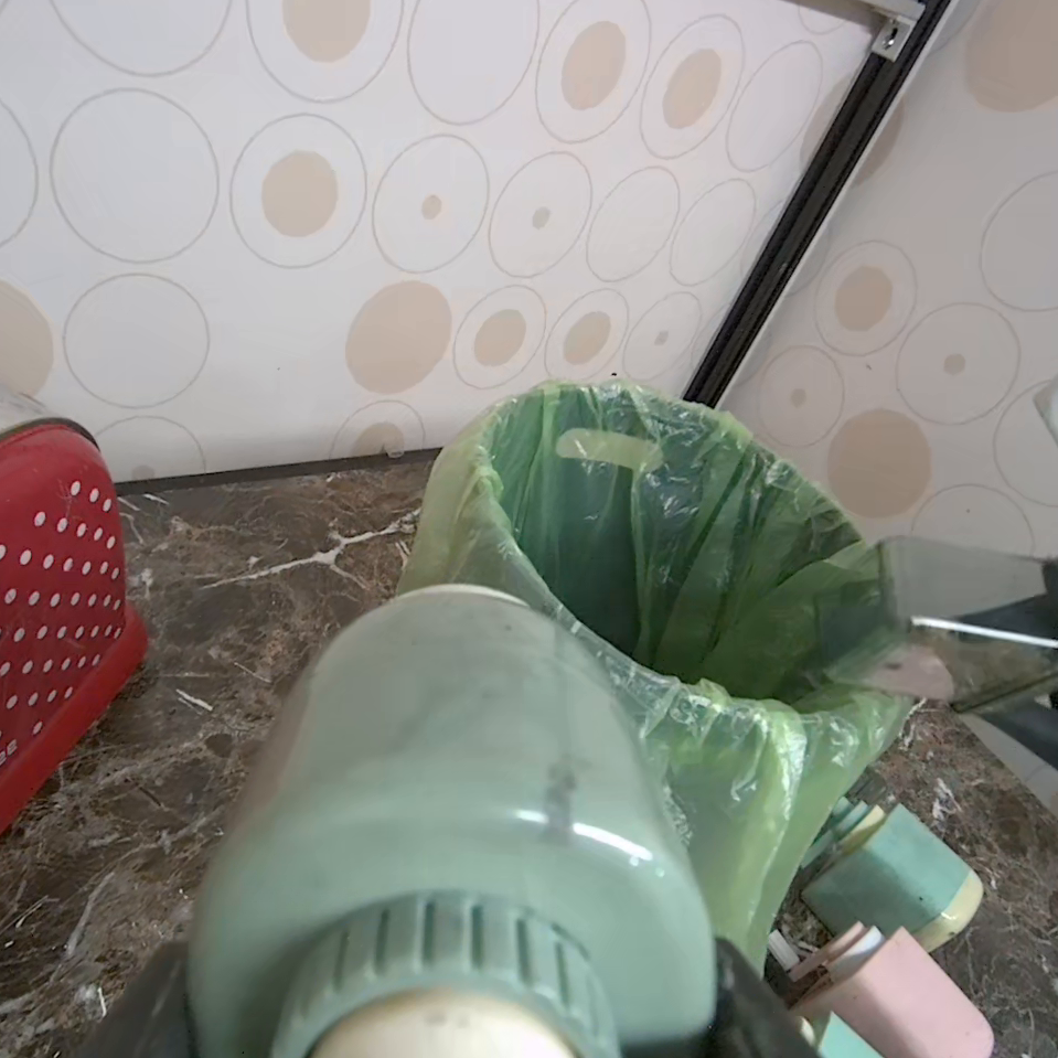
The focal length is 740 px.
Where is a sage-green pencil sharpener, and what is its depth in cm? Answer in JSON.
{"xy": [448, 815], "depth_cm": 7.0}
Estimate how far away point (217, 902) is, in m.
0.074
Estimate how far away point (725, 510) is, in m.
0.393
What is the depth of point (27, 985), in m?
0.350
